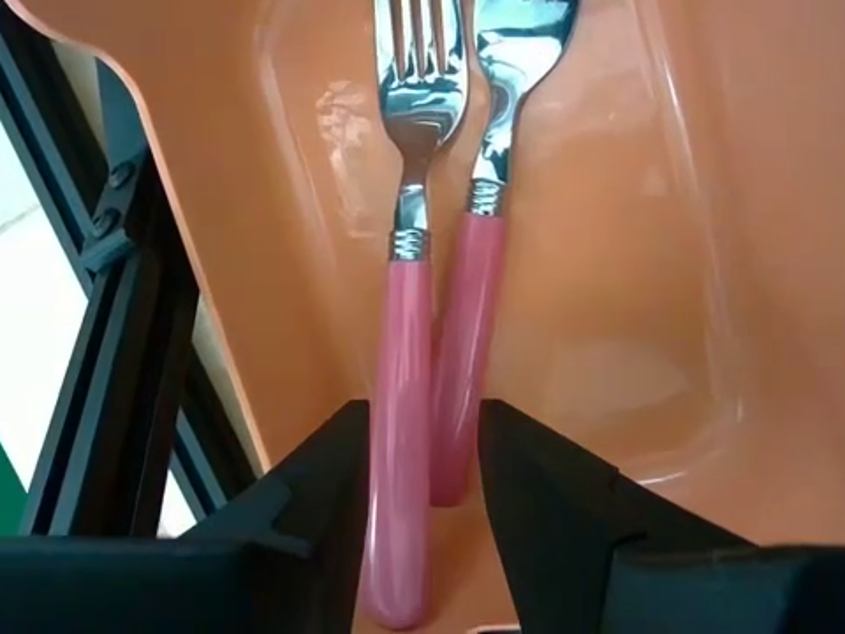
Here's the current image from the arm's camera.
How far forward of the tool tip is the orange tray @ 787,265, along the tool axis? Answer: The orange tray @ 787,265 is 4 centimeters ahead.
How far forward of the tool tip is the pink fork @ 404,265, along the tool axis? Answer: The pink fork @ 404,265 is 6 centimeters ahead.
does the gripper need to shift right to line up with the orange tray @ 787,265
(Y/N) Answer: Y
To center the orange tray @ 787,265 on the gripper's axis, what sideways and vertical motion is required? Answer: The gripper should go 9 centimeters right and 2 centimeters up.
